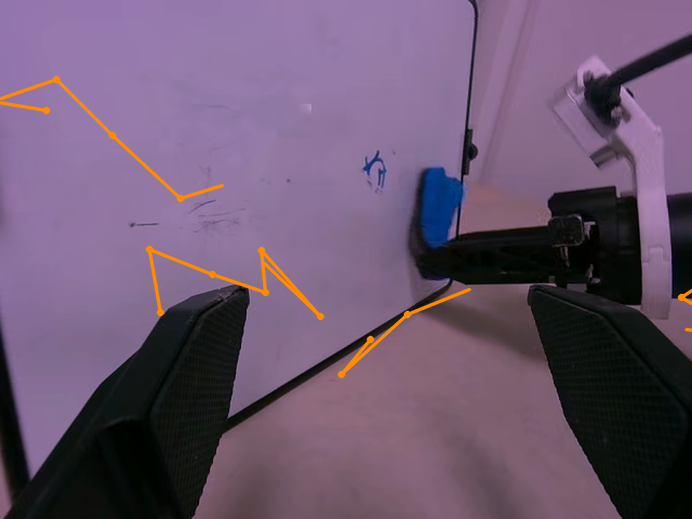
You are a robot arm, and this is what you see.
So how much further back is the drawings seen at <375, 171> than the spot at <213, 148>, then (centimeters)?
Approximately 7.7 centimeters

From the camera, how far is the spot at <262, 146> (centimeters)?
Approximately 15.2 centimeters

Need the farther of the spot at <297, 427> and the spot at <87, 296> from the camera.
The spot at <297, 427>

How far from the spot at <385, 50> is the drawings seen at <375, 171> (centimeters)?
Approximately 5.6 centimeters

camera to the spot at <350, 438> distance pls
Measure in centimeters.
Approximately 17.4 centimeters

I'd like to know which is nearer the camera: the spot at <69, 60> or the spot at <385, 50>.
The spot at <69, 60>

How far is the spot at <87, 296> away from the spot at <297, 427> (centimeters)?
Approximately 10.0 centimeters

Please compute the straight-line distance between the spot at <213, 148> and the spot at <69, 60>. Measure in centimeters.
Approximately 4.4 centimeters

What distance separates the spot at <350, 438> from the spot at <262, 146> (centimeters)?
Approximately 12.0 centimeters

